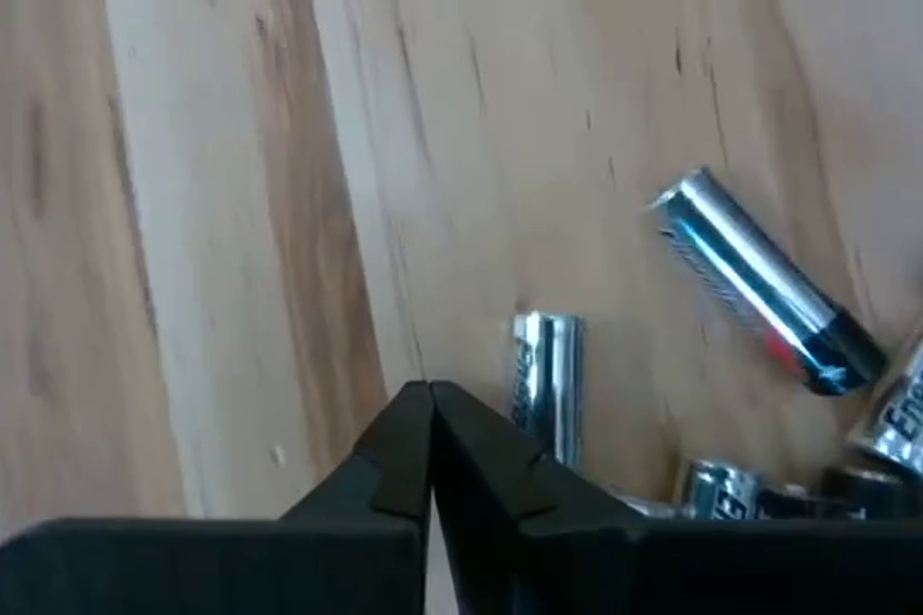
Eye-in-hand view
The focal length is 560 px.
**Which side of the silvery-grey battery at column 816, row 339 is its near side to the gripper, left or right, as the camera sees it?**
Left.

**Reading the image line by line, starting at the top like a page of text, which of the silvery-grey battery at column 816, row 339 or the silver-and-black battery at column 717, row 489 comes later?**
The silver-and-black battery.

